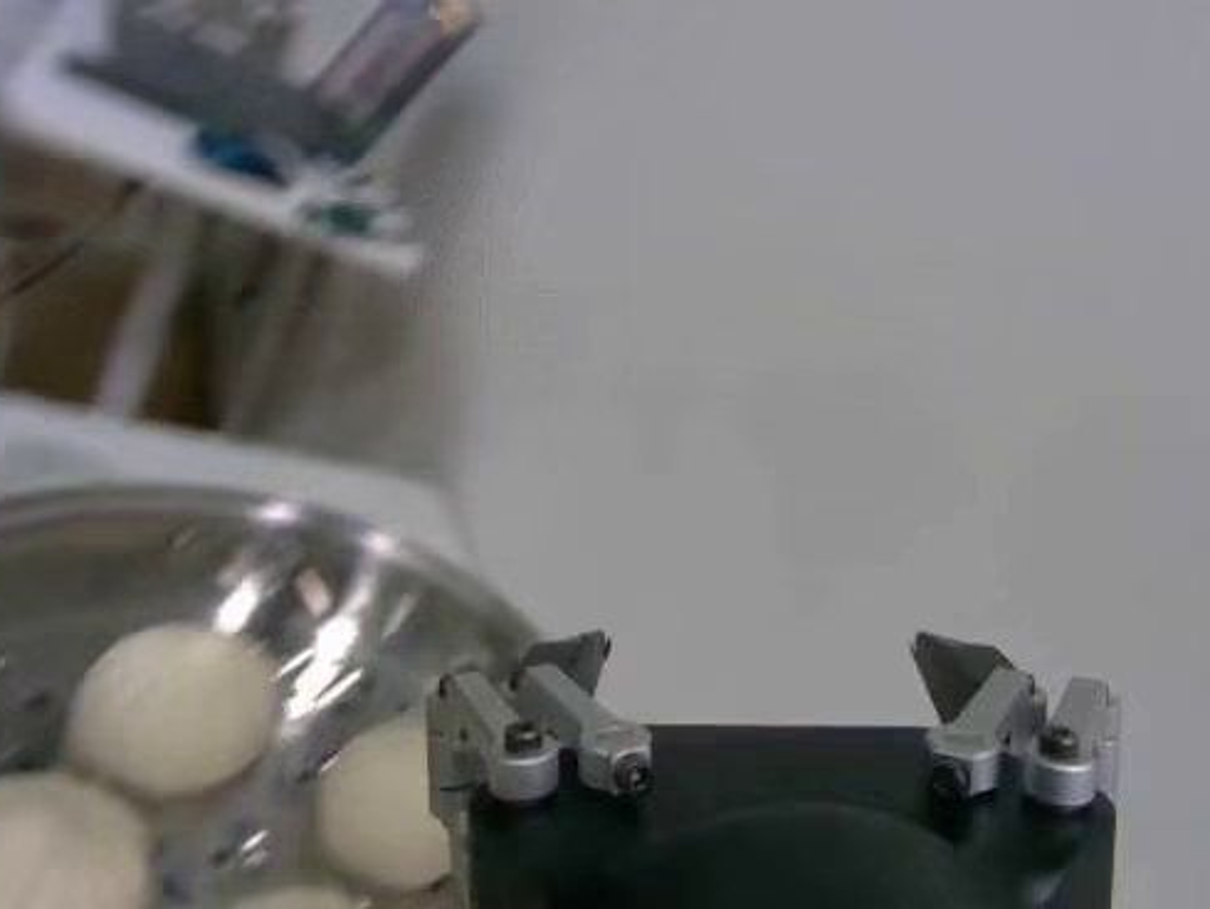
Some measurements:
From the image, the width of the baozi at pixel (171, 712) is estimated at 8.0 cm.
